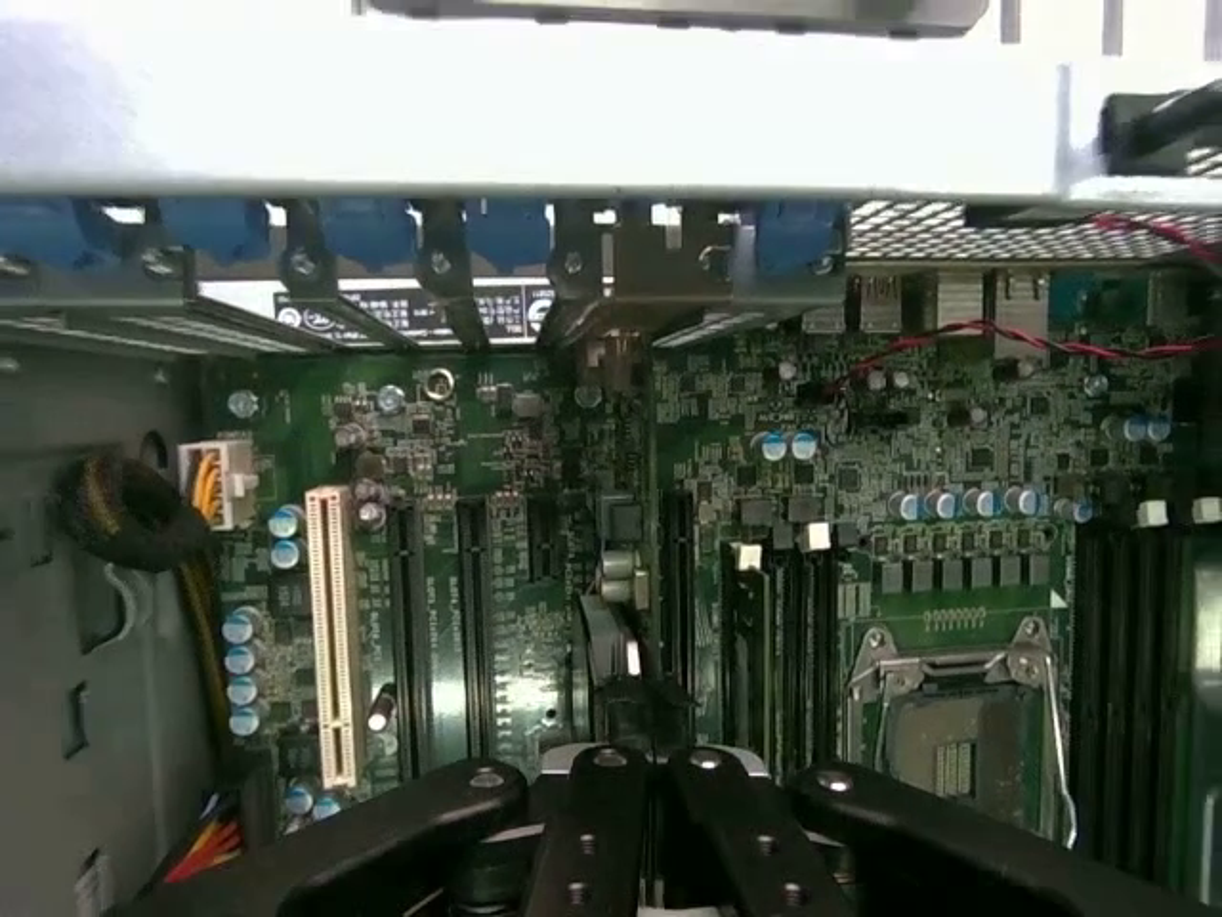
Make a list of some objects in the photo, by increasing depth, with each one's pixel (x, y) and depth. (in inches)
1. blue capacitor: [226, 230]; 4.0 in
2. black cable bundle: [121, 511]; 6.2 in
3. white PCI slot: [331, 566]; 8.4 in
4. blue capacitor: [239, 660]; 8.4 in
5. black RAM slot: [407, 575]; 8.8 in
6. black RAM slot: [472, 522]; 8.9 in
7. black RAM slot: [541, 511]; 9.0 in
8. blue capacitor: [804, 446]; 9.0 in
9. blue capacitor: [772, 446]; 9.0 in
10. black RAM slot: [678, 608]; 9.2 in
11. black RAM slot: [747, 623]; 9.4 in
12. blue capacitor: [978, 503]; 9.4 in
13. green motherboard: [875, 566]; 9.5 in
14. blue capacitor: [1159, 426]; 9.7 in
15. black RAM slot: [1148, 572]; 9.9 in
16. black RAM slot: [1119, 600]; 9.9 in
17. black RAM slot: [1089, 675]; 10.1 in
18. black RAM slot: [1169, 654]; 10.2 in

